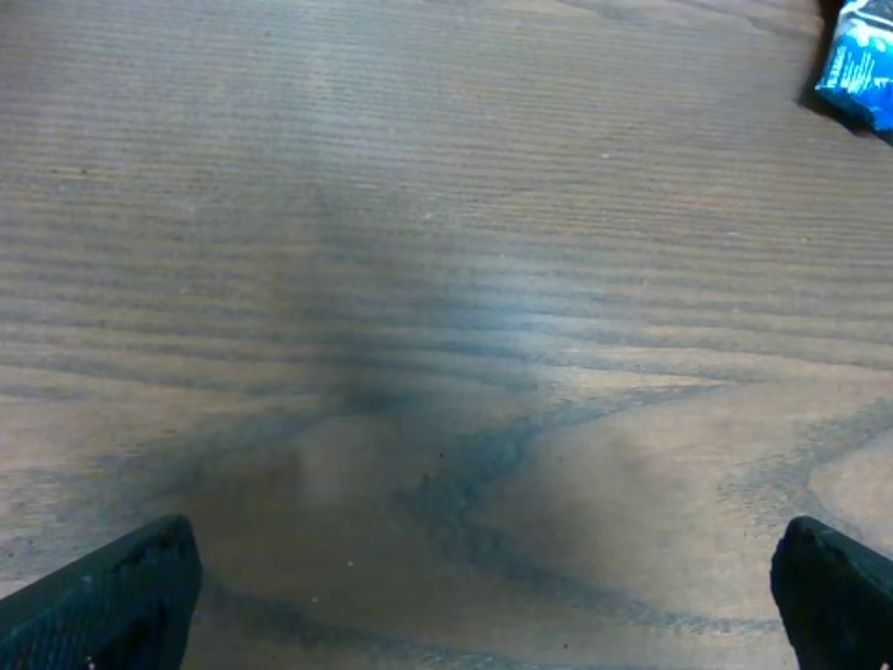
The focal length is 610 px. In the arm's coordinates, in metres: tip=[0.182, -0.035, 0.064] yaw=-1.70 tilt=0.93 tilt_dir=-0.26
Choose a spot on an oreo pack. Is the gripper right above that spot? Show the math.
Oreo pack: at (884, 80)
Spot straight below the gripper: (427, 588)
Gap right in the picture ≈ 0.189 m
Gap up in the picture ≈ 0.208 m
Picture right, in the arm's axes = (cos(yaw), sin(yaw)) = (cos(-1.70), sin(-1.70)) = (-0.129, -0.992)
Picture up, in the arm's axes = (-sin(yaw), cos(yaw)) = (0.992, -0.129)
Move = gap right * picture right + gap up * picture up = 0.189 * (-0.129, -0.992) + 0.208 * (0.992, -0.129) = (0.182, -0.214) m
Goal = tip + move = (0.182, -0.035) + (0.182, -0.214) = (0.364, -0.249) m
Distance to move = sqrt(0.182^2 + (-0.214)^2) = 0.281 m
Lined up (within 0.02 m)? 0.281 >= 0.02, so no
